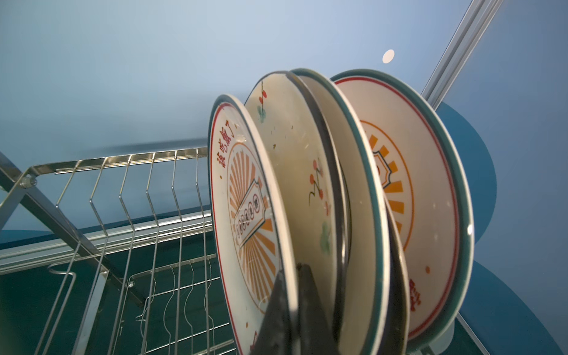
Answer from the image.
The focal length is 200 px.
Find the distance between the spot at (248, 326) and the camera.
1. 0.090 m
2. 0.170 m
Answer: 2.
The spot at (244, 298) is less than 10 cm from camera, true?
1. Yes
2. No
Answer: 2.
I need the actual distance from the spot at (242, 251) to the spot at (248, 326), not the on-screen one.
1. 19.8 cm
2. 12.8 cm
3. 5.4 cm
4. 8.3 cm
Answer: 3.
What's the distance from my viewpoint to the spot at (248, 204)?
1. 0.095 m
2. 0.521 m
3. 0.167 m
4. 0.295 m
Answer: 3.
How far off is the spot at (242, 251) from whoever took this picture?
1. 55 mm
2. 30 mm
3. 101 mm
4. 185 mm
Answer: 4.
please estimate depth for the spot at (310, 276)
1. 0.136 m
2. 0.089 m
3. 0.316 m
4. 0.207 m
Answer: 2.
